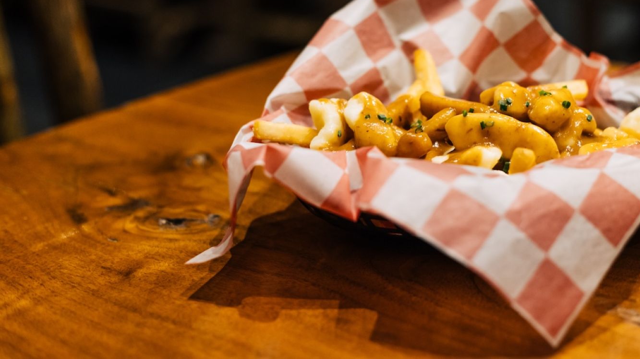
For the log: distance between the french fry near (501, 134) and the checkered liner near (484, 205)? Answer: About 2.7 in.
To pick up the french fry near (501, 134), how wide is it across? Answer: About 0.8 in.
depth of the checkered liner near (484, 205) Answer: About 22.4 in.
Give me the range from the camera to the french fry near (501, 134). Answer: About 24.7 in.
